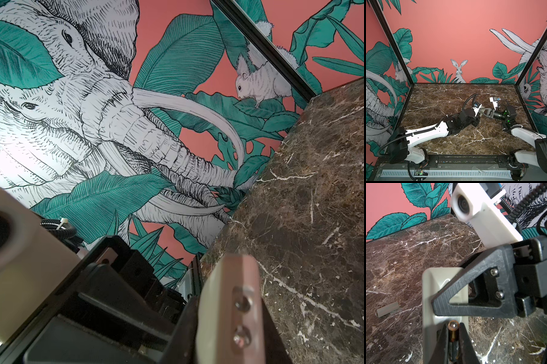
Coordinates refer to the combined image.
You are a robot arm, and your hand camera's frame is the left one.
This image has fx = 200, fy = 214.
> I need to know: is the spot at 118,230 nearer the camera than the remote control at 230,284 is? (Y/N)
N
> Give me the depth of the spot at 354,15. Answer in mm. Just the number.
411
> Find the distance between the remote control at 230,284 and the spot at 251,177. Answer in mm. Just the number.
762
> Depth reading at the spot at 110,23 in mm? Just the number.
709
